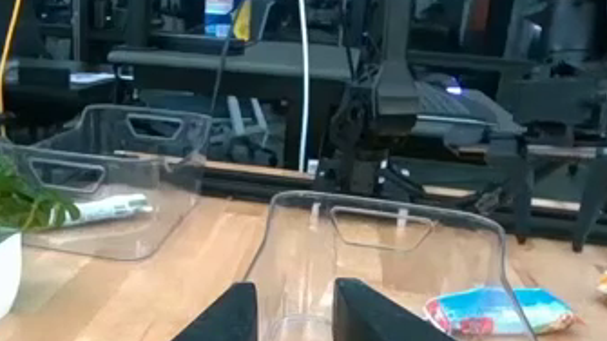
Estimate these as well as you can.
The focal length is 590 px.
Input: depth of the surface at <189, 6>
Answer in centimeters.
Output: 293.8 centimeters.
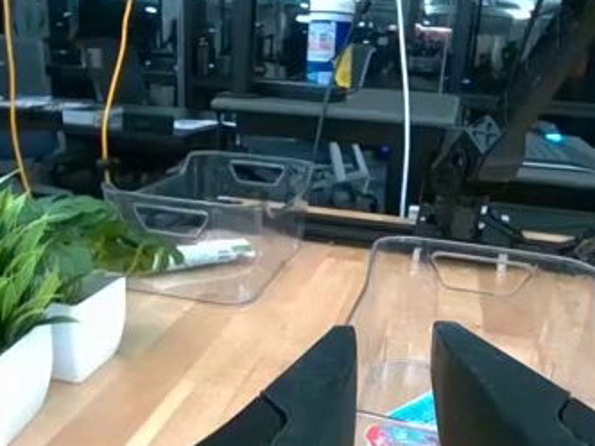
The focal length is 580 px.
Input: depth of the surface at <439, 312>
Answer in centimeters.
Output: 53.3 centimeters.
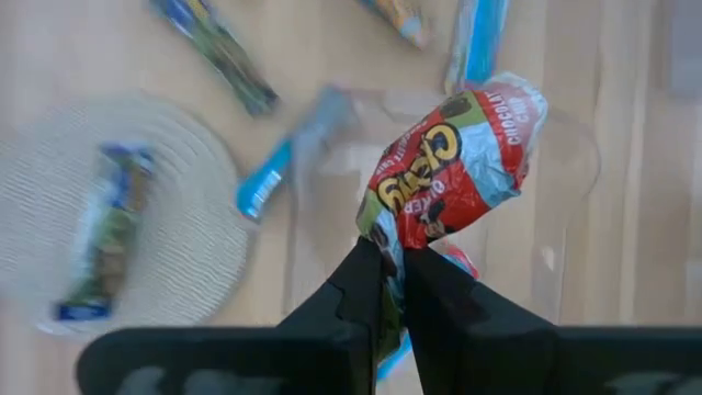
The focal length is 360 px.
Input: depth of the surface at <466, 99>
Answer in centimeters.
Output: 10.1 centimeters.
